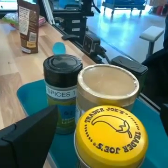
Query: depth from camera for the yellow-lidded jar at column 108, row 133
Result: 9.3 cm
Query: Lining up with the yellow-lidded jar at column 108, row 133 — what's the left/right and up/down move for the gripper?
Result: left by 0.4 cm; down by 0.4 cm
